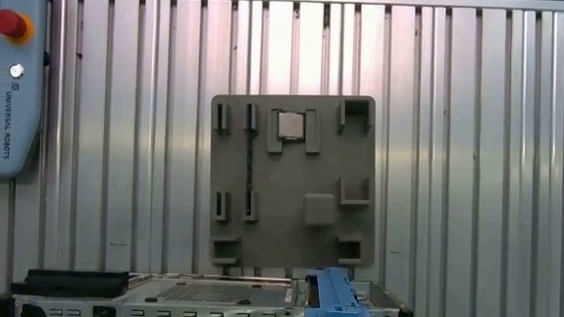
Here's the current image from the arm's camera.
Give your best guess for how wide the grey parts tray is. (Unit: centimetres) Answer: 20.2
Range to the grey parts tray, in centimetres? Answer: 49.0
